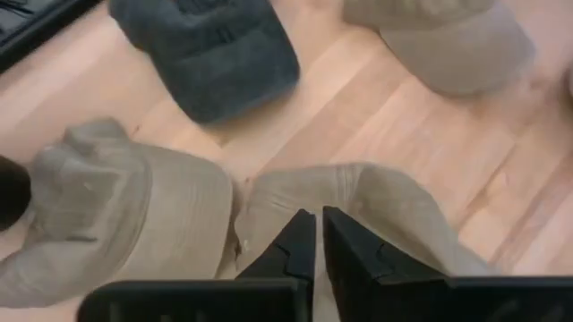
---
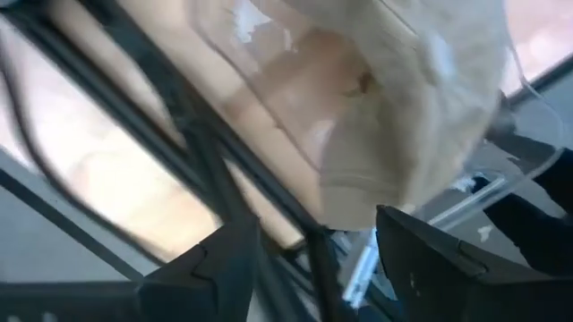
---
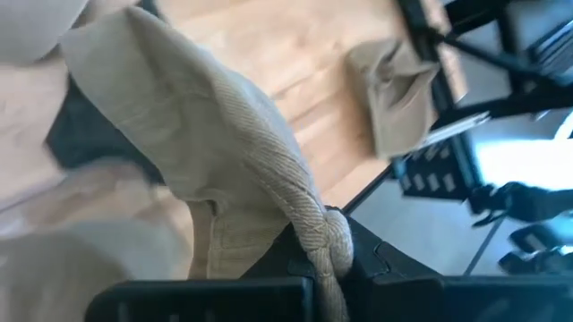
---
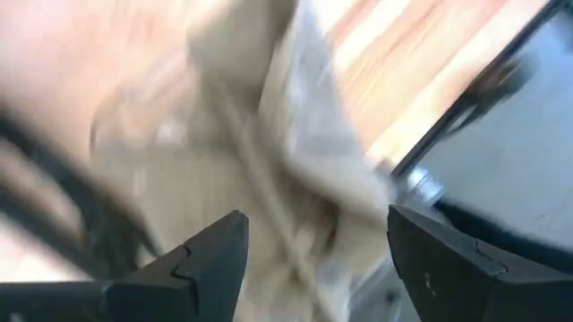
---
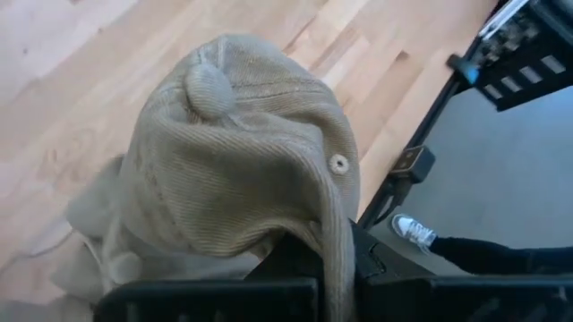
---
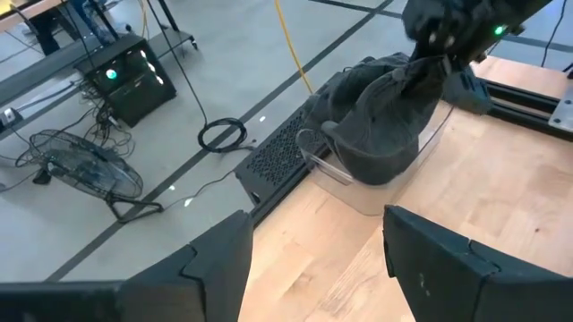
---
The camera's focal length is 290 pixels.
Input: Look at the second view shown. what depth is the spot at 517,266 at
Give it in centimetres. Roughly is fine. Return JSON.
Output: {"answer_cm": 6}
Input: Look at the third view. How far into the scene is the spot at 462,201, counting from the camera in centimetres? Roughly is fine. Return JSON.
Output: {"answer_cm": 78}
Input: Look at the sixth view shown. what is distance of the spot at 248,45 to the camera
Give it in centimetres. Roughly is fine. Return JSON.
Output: {"answer_cm": 272}
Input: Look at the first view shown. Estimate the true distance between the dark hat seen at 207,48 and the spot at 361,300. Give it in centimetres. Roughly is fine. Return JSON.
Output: {"answer_cm": 30}
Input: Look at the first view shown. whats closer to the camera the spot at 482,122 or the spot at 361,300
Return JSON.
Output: {"answer": "spot at 361,300"}
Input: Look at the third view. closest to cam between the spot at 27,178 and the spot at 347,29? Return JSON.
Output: {"answer": "spot at 27,178"}
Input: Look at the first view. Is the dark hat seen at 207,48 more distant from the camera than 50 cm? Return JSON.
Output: {"answer": false}
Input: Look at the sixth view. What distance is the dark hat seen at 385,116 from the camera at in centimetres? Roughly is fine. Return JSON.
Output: {"answer_cm": 40}
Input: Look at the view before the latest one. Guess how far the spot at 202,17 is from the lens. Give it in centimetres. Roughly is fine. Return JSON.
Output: {"answer_cm": 41}
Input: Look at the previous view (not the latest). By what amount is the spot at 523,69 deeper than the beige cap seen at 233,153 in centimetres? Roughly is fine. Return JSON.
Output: {"answer_cm": 53}
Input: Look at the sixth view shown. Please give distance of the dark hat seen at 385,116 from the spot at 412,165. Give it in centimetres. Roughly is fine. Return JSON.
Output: {"answer_cm": 15}
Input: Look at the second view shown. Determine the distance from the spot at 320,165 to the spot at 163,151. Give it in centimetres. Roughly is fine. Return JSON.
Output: {"answer_cm": 17}
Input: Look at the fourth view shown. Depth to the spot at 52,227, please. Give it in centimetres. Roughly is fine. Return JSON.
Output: {"answer_cm": 29}
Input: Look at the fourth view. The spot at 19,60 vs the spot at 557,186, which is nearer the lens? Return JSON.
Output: {"answer": "spot at 19,60"}
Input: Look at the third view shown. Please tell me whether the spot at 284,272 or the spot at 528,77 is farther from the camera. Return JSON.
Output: {"answer": "spot at 528,77"}
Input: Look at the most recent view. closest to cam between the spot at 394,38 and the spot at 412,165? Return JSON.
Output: {"answer": "spot at 412,165"}
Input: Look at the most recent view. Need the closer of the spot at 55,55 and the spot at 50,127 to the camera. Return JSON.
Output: {"answer": "spot at 55,55"}
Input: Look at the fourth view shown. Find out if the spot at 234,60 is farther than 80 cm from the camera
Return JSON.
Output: {"answer": false}
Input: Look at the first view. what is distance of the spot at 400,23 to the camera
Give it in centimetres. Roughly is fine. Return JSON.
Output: {"answer_cm": 33}
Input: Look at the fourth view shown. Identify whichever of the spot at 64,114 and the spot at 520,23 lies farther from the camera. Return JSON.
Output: {"answer": "spot at 520,23"}
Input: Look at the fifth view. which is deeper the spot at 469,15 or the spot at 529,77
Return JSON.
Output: {"answer": "spot at 529,77"}
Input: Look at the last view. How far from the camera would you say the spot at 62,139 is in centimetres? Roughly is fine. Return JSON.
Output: {"answer_cm": 149}
